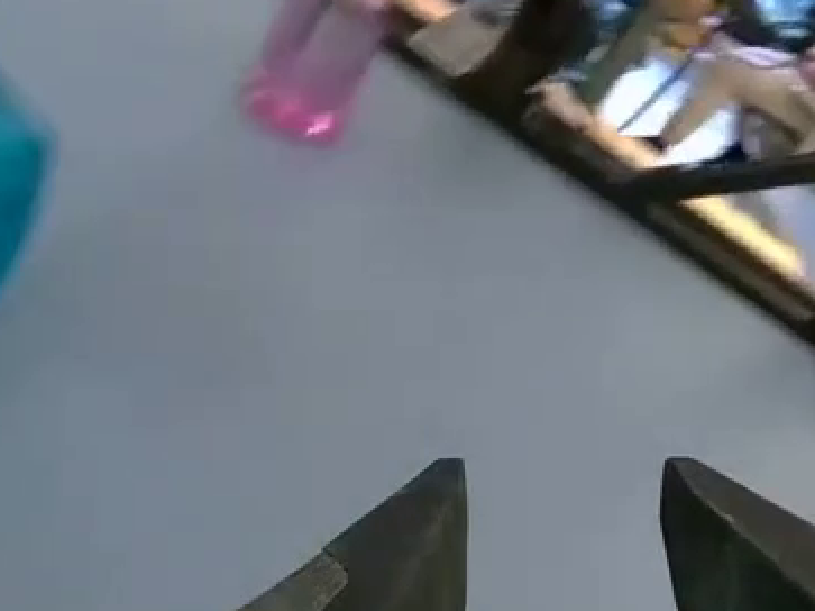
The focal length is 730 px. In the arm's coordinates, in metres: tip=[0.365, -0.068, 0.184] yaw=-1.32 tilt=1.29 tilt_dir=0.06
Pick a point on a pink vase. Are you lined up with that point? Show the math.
Pink vase: at (324, 37)
Spot straight below the gripper: below the image
Offset right in the image ~ -0.077 m
Offset up in the image ~ 0.375 m
Image right, in the arm's axes = (cos(yaw), sin(yaw)) = (cos(-1.32), sin(-1.32)) = (0.248, -0.969)
Image up, in the arm's axes = (-sin(yaw), cos(yaw)) = (0.969, 0.248)
Move = offset right * image right + offset up * image up = -0.077 * (0.248, -0.969) + 0.375 * (0.969, 0.248) = (0.344, 0.168) m
New position = tip + move = (0.365, -0.068) + (0.344, 0.168) = (0.709, 0.100) m
Length of the move = sqrt(0.344**2 + 0.168**2) = 0.383 m
Lined up (within 0.02 m)? 0.383 >= 0.02, so no
